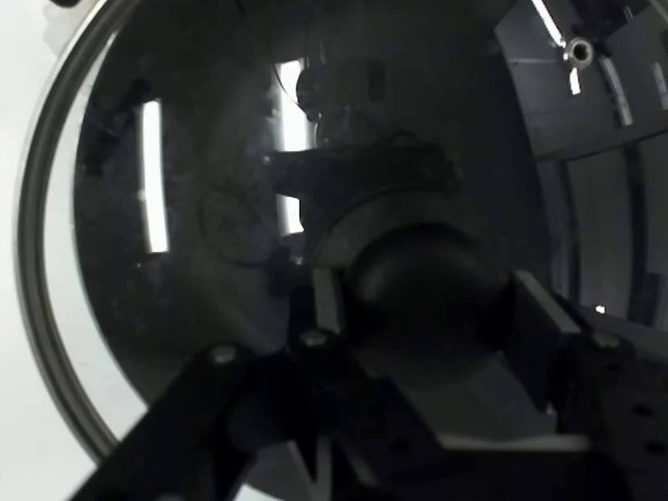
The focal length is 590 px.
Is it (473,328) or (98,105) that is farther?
(98,105)

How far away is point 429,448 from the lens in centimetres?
8.9

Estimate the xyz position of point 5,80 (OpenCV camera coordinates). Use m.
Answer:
(-0.177, -0.091, 0.307)

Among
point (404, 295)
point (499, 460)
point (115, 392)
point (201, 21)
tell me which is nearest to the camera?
point (499, 460)

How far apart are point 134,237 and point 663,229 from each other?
0.187 metres

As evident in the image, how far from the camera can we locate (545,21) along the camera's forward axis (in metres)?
0.194

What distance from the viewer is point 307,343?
0.406 ft

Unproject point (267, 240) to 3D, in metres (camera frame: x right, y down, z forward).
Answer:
(-0.023, -0.003, 0.198)

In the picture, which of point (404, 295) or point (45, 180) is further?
point (45, 180)

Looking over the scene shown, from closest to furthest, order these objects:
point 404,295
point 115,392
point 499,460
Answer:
point 499,460
point 404,295
point 115,392

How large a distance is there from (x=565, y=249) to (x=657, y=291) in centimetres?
3.8

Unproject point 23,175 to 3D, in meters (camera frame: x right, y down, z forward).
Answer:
(-0.104, -0.025, 0.192)

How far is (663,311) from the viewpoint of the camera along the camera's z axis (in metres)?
0.219

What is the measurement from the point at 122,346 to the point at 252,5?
124mm

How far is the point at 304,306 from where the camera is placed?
15.1 centimetres

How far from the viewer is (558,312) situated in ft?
0.471

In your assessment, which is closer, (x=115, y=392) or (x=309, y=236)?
(x=309, y=236)

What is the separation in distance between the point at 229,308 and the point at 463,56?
0.115 meters

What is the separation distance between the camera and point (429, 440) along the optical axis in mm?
90

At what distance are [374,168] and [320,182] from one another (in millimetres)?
19

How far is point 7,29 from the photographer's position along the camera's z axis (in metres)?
0.300

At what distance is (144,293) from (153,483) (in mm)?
124

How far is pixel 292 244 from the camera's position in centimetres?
19.8
